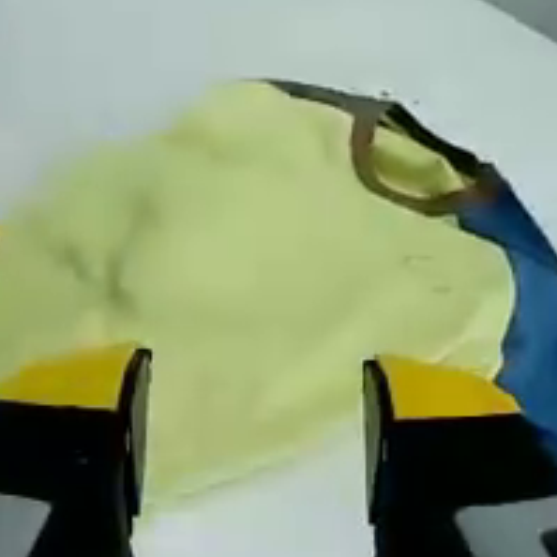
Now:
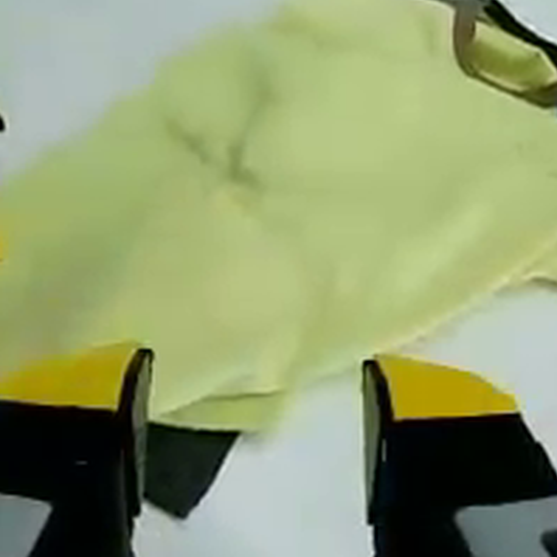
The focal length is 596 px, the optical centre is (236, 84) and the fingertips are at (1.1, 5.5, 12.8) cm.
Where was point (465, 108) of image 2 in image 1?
[356, 221]
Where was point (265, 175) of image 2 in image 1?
[142, 295]
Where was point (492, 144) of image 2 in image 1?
[381, 258]
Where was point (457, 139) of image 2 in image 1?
[345, 253]
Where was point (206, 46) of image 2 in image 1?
[98, 156]
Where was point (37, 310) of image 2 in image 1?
out of view
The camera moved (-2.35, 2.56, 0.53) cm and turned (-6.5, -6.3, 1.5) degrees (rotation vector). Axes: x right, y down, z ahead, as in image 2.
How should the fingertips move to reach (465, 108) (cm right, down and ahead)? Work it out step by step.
Match in image 1: (356, 221)
Lens distortion: too large to triangulate
Depth by eye ≈ 33.2 cm
Right of the camera ≈ 13.5 cm
Down from the camera ≈ 1.4 cm
Offset = (right, down, depth) - fingertips = (13.5, 1.4, 33.2) - (1.1, 5.5, 12.8) = (12.4, -4.1, 20.4) cm
Between the fingers? no
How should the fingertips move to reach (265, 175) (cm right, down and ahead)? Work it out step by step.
Match in image 1: (142, 295)
Lens distortion: too large to triangulate
Depth by eye ≈ 25.1 cm
Right of the camera = (x - centre x) · depth / focal length = (265 - 236) · 25.1 / 596 = 1.2 cm
Down from the camera = (y - centre y) · depth / focal length = (175 - 84) · 25.1 / 596 = 3.8 cm
Offset = (right, down, depth) - fingertips = (1.2, 3.8, 25.1) - (1.1, 5.5, 12.8) = (0.1, -1.7, 12.3) cm
Between the fingers? no
